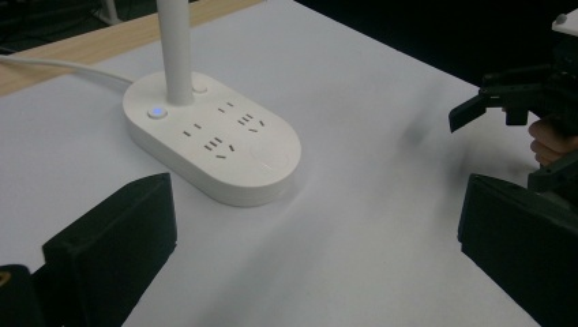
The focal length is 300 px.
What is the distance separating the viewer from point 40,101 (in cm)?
28.3

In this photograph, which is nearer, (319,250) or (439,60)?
(319,250)

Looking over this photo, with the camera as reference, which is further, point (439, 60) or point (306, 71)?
point (439, 60)

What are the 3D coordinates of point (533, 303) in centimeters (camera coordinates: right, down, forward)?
(5.5, 3.2, 6.7)

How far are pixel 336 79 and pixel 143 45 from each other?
25.7cm

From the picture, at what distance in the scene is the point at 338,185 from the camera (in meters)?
0.292

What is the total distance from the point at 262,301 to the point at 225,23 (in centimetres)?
40.6

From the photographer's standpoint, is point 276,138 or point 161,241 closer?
point 161,241

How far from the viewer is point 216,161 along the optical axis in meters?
0.241

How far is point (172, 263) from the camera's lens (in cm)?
21.3

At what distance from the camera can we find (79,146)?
26.0 cm

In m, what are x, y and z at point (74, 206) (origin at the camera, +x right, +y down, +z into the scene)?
(-0.165, 0.033, 0.225)

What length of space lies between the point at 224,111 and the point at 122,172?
0.340 ft

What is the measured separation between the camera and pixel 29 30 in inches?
56.89

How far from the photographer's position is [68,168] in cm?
24.4

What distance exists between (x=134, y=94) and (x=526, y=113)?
14.90 inches

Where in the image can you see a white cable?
(87, 68)

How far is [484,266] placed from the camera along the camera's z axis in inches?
3.07
